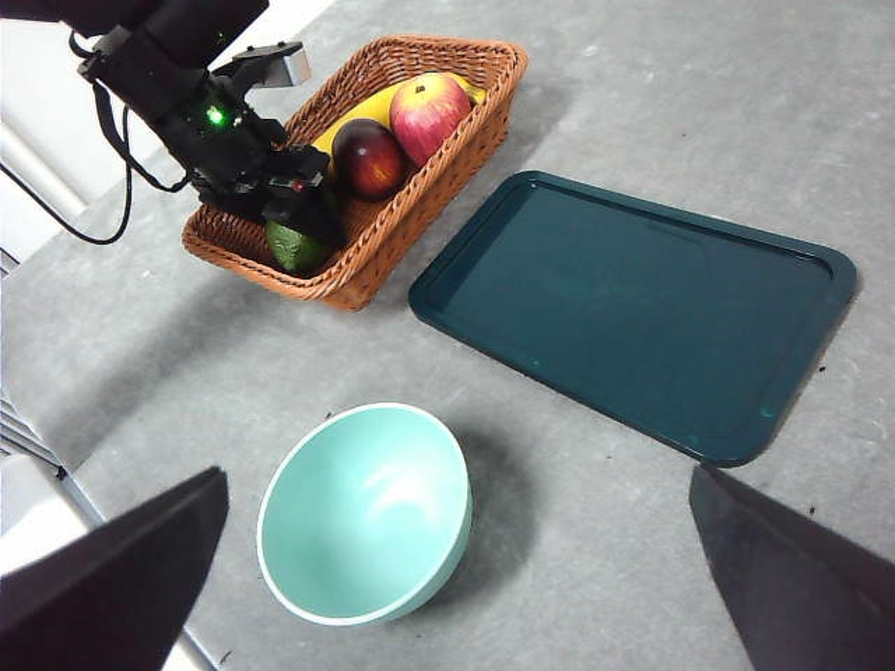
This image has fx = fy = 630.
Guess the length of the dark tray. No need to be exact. 0.27 m
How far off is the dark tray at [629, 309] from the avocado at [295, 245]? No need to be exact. 0.26 m
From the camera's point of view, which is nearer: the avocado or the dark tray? the dark tray
